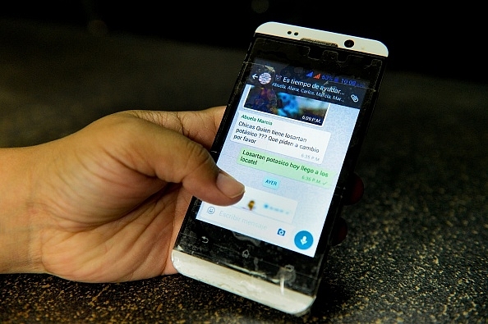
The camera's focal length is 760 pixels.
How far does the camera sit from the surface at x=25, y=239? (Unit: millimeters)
382
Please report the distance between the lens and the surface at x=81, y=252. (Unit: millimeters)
375
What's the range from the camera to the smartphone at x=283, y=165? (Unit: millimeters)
377
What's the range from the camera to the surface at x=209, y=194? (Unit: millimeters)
358
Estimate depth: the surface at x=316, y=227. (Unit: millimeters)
361
